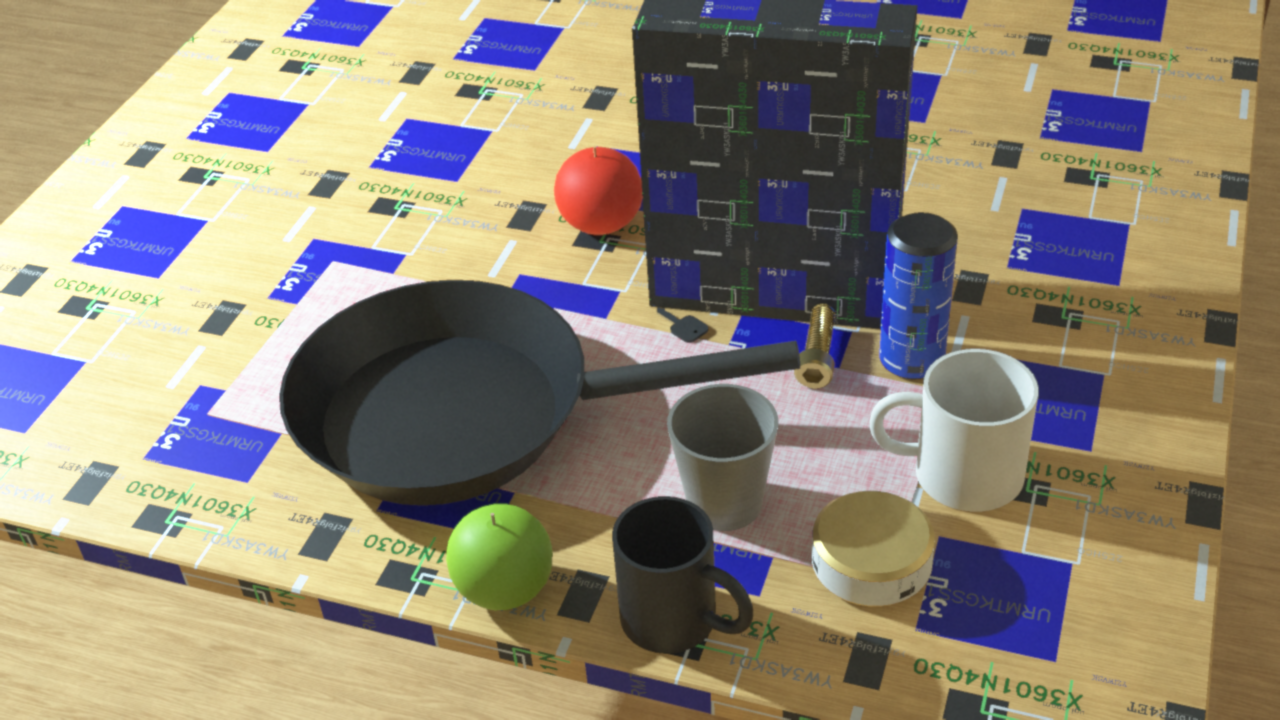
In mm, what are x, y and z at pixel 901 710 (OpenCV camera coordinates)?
(172, 230, 1032)

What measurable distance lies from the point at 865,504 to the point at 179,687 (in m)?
1.333

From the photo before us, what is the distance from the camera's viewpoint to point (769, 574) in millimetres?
1124

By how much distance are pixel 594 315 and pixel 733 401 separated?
0.767 feet

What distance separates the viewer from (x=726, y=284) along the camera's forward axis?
1316 millimetres

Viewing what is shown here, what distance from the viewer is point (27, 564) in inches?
91.38

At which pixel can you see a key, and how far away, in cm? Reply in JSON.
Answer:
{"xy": [684, 326], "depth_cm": 132.3}

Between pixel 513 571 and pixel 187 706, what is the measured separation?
1.213 meters

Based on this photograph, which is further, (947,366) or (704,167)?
(704,167)

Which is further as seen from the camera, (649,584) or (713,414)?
(713,414)

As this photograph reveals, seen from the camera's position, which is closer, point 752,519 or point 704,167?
point 752,519

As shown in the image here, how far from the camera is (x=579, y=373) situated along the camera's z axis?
4.027ft

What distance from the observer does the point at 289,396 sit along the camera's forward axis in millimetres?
1231

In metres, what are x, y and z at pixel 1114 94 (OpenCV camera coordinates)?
(0.470, -0.263, 1.557)

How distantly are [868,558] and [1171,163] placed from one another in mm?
604

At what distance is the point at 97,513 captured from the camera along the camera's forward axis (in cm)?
120.4

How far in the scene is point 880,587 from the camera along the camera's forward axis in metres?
1.076

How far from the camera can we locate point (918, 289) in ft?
3.934
